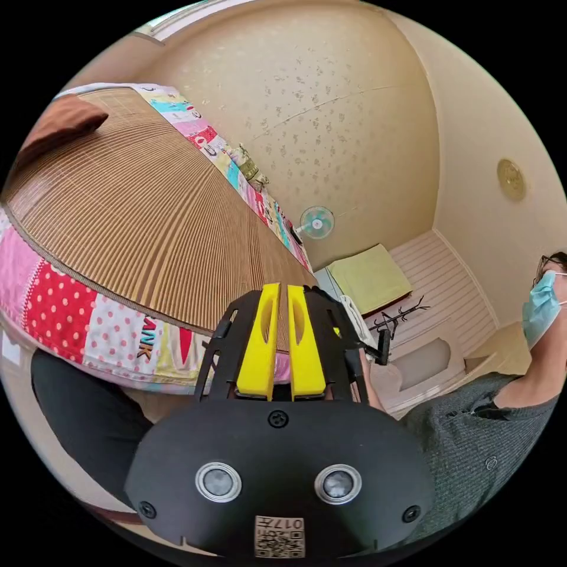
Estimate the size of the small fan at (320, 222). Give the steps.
True span ≈ 40.3 cm
Edges: (300, 218), (333, 225)
Span in the image = sqrt((333 - 300)^2 + (225 - 218)^2) = 34 px
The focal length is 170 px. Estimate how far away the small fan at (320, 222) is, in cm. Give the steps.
Distance from the camera = focal length * true span / span in the image = 170 * 40.3 / 34 = 201.5 cm
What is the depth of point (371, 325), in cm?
260.2
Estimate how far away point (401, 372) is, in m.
2.180
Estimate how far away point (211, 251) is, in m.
0.542
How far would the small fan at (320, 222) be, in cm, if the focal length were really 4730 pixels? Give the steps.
Distance from the camera = focal length * true span / span in the image = 4730 * 40.3 / 34 = 5606.4 cm
